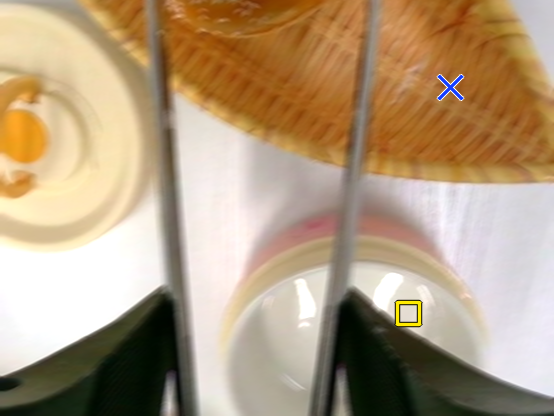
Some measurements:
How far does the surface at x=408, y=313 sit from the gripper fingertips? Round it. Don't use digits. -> five inches
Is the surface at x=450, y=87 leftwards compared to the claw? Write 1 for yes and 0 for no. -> 0
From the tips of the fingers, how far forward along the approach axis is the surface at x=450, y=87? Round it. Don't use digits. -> four inches
